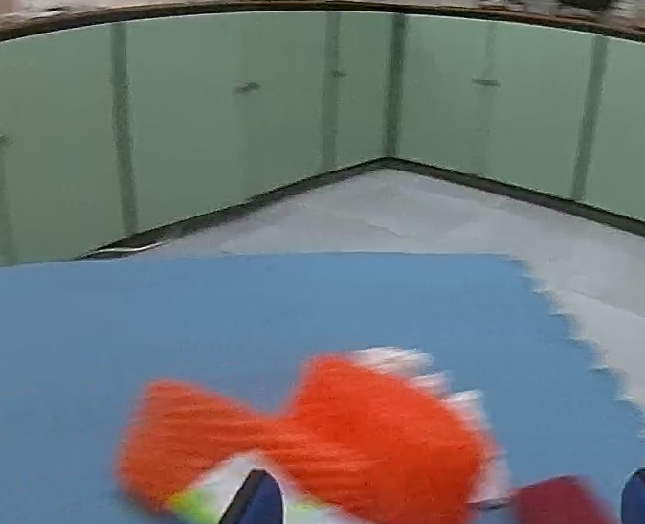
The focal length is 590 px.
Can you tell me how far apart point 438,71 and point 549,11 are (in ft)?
1.873

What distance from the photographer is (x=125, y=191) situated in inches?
68.95

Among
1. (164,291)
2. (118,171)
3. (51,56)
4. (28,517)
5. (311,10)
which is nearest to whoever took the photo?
(28,517)

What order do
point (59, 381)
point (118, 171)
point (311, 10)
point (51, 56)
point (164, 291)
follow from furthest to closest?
point (311, 10) > point (118, 171) > point (51, 56) > point (164, 291) > point (59, 381)

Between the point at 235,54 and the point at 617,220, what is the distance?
151.5 cm

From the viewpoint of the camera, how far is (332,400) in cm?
26.5

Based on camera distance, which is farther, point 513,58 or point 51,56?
point 513,58

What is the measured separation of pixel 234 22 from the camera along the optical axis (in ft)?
6.056

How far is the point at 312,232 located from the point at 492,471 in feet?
5.606

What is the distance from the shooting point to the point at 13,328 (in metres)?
0.432

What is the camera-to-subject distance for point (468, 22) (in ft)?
7.309

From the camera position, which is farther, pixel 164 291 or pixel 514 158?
pixel 514 158

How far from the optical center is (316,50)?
2.157 metres

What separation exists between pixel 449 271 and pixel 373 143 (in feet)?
7.130

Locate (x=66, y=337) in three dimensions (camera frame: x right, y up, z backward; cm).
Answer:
(-19.7, -5.1, -41.6)

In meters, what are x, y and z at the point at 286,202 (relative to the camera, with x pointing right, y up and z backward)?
(-0.140, 0.226, -2.242)

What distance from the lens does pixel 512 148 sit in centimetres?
225.5

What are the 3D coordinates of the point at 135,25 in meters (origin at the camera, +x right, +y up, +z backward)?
(-0.581, 0.699, -1.592)

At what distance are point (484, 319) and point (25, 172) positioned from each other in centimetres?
146.6

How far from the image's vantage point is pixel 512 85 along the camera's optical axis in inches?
85.82

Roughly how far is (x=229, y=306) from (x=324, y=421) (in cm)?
20.6

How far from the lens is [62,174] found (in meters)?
1.576
